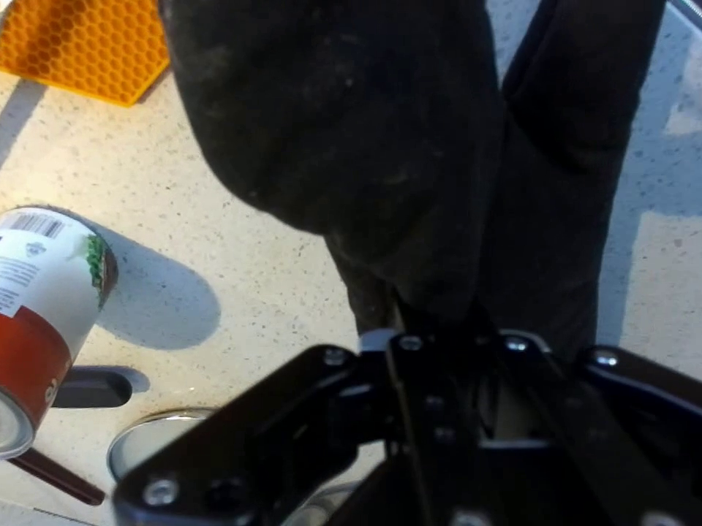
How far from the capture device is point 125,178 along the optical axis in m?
0.28

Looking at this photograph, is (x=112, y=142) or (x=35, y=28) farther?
(x=112, y=142)

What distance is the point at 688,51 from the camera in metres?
0.23

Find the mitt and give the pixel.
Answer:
(372, 145)

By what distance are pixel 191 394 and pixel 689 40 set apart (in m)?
0.36

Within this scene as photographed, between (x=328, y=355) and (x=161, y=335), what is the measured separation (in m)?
0.26

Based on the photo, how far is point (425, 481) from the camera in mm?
76

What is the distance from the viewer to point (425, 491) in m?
0.07

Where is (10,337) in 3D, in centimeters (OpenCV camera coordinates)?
(-14.7, 3.2, 22.7)

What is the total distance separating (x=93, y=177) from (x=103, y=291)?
0.06m

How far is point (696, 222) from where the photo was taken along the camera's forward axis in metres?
0.28

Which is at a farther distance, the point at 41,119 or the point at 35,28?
the point at 41,119

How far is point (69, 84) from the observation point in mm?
236

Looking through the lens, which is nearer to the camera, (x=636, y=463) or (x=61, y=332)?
(x=636, y=463)

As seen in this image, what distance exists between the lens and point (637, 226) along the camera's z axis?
0.28m

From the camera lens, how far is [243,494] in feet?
0.28

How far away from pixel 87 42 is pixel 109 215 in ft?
0.32

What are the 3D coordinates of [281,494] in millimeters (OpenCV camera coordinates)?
(-13, 44, 101)
